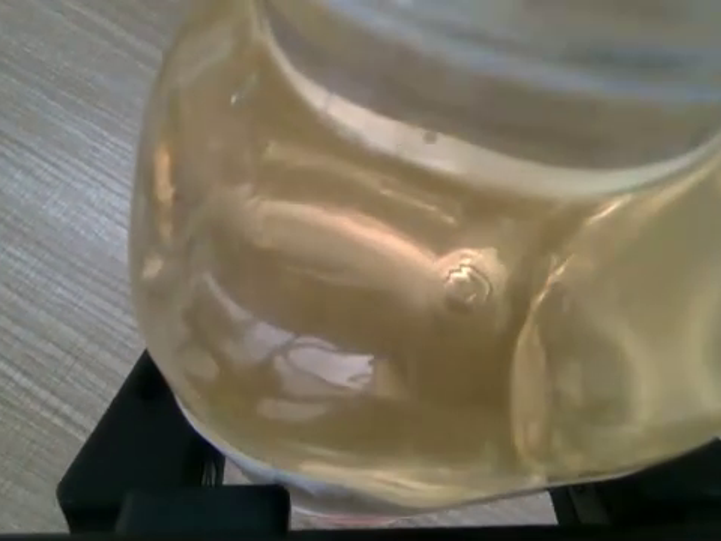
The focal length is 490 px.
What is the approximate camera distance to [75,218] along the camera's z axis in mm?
196

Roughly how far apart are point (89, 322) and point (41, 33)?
144 millimetres

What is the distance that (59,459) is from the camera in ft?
0.554

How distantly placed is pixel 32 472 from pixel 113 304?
0.066 metres

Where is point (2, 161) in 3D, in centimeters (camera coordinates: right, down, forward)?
(-15.4, -4.7, 19.9)

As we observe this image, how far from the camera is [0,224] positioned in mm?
191

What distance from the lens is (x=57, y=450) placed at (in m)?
0.170

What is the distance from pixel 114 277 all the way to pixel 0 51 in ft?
0.410

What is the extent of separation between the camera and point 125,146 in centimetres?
20.9

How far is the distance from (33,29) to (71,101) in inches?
1.78

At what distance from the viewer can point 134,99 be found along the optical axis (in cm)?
21.7

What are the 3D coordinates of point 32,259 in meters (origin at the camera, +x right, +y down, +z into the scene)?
(-0.133, -0.005, 0.189)

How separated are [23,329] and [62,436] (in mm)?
45

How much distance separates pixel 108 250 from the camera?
0.637ft

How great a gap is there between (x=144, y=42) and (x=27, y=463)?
0.190 metres

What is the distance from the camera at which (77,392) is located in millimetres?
177

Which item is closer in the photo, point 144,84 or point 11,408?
point 11,408

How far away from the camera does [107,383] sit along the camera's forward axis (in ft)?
0.588

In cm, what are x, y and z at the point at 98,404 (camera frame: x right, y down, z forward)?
(-9.8, 5.0, 17.6)
